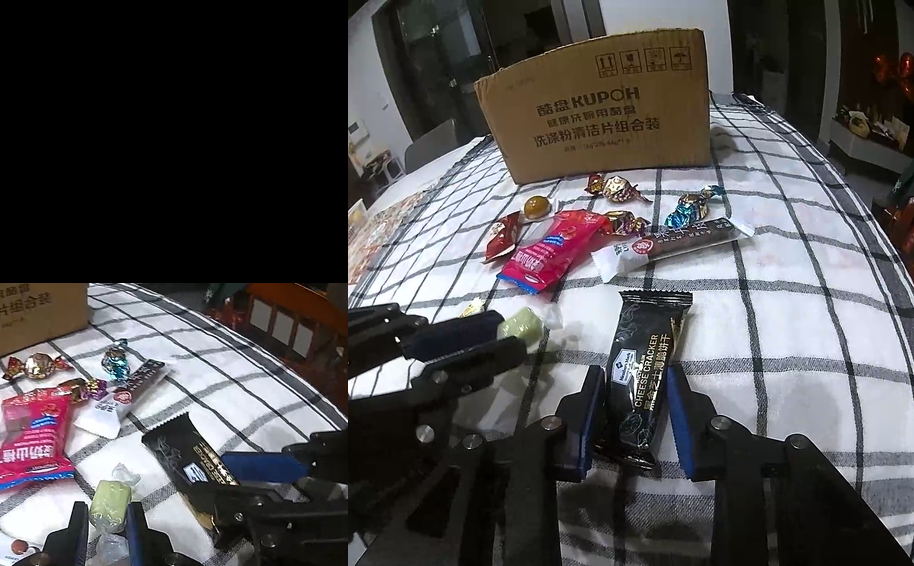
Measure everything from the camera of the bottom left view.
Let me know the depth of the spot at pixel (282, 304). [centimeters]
51.2 cm
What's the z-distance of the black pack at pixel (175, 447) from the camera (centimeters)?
17.5 cm
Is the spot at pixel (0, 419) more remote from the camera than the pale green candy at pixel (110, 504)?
yes
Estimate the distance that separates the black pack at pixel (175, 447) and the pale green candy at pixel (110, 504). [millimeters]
69 mm
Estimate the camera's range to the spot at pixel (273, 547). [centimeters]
8.3 cm
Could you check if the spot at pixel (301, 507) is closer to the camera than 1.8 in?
no
